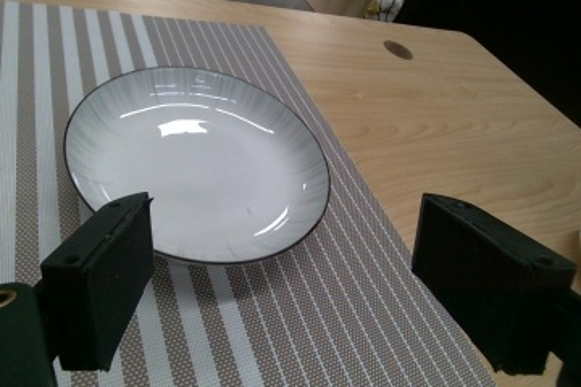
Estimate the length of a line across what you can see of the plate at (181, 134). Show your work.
Physical span ≈ 17.3 cm
Edge pixels: (91, 92), (305, 233)
Span in the image = √((305 − 91)² + (233 − 92)²) = 256 px
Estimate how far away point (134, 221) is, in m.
0.08
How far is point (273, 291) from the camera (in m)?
0.22
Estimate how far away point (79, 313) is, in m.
0.06
